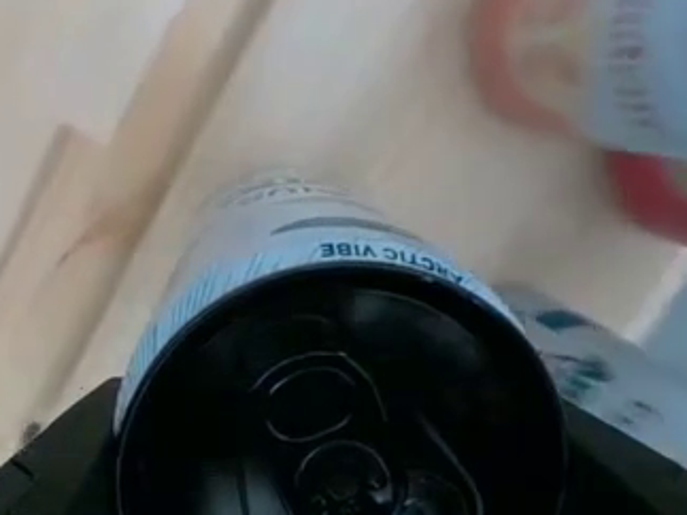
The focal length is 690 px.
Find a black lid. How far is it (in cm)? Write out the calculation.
Pixel: (341, 473)
Endpoints: (120, 468), (562, 468)
Size in pixels = 562 - 120 = 442 px
Real size ≈ 5.3 cm
Depth = focal length * real size / size in pixels = 690 * 5.3 / 442 = 8.3 cm
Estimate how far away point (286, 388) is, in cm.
8.4
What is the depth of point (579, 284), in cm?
28.2
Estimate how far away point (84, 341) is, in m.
0.301
